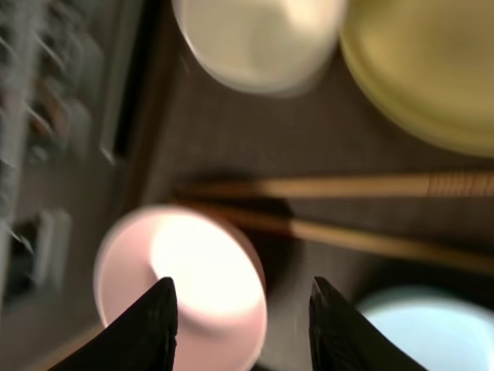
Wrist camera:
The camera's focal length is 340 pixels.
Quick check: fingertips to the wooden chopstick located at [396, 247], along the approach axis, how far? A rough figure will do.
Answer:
11 centimeters
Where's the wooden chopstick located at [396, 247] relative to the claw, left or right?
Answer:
right
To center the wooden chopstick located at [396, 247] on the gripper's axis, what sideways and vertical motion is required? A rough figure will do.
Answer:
right 10 centimeters, down 6 centimeters
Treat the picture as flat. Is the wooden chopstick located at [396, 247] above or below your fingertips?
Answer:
above
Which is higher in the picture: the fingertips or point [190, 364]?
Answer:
the fingertips
